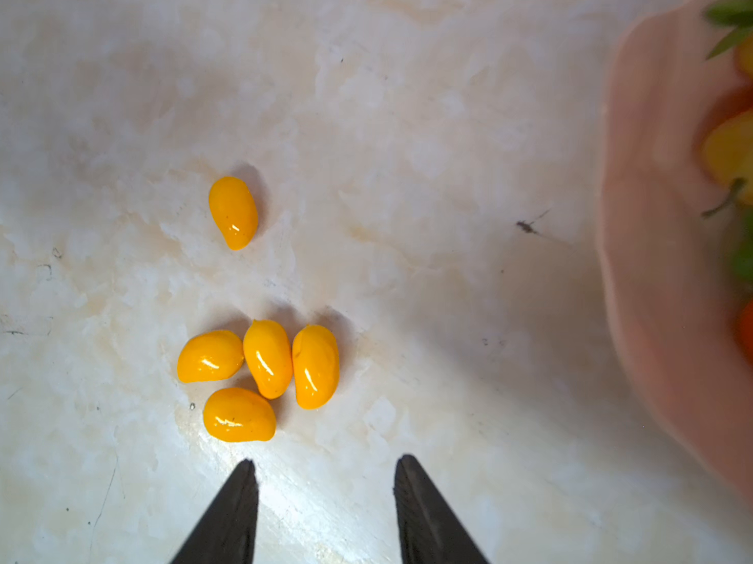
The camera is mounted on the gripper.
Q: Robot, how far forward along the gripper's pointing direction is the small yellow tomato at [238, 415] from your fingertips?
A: 0.068 metres
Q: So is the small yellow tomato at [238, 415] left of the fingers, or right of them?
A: left
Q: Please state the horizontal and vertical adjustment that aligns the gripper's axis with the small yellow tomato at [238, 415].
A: left: 0.047 metres and down: 0.048 metres
